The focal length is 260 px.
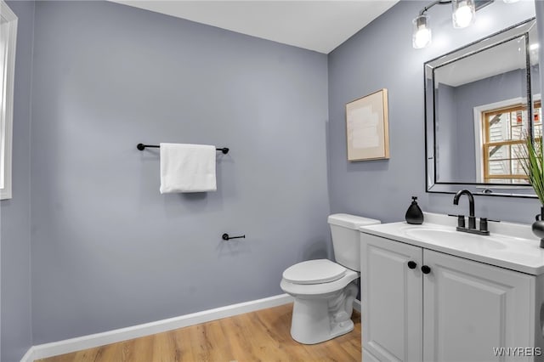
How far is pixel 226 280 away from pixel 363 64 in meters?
2.05

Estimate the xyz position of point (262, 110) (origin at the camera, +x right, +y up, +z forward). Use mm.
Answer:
(-83, 598, 2193)

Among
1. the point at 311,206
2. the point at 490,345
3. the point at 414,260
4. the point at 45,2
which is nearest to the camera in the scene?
the point at 490,345

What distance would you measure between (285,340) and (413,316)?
921 mm

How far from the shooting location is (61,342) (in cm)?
162

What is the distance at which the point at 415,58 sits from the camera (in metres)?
1.67

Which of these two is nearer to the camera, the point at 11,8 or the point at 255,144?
the point at 11,8

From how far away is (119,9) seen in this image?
69.6 inches

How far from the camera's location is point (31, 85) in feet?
5.15

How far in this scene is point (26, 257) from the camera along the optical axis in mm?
1539

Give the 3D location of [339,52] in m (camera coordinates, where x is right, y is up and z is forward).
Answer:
(0.61, 1.16, 2.31)

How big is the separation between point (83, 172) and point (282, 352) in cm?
172

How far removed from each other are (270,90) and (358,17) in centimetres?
85

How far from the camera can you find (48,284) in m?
1.60

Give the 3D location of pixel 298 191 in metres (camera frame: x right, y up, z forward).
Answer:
(0.24, -0.10, 2.33)

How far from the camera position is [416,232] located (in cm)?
145

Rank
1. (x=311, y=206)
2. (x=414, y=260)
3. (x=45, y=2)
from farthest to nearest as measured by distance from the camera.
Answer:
(x=311, y=206)
(x=45, y=2)
(x=414, y=260)

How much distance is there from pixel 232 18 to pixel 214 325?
91.3 inches

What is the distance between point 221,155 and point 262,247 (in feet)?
2.79

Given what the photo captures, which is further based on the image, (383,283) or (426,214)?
(426,214)

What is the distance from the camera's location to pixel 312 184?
2.39 m

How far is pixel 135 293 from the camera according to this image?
1.79 metres

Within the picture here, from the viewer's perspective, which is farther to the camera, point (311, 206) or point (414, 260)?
point (311, 206)
